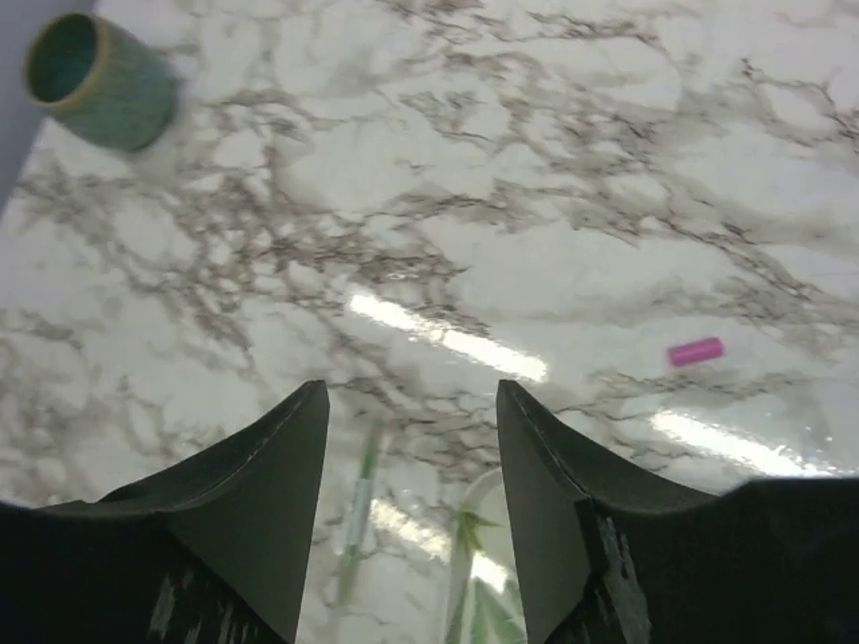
Suppose a toy car drives from the pink pen cap seen at [705, 349] straight to the photo's left side. Does it have to cross the middle of the photo?
Answer: yes
If the camera pans left, will the pink pen cap seen at [705, 349] drift toward the middle of the frame?
Answer: no
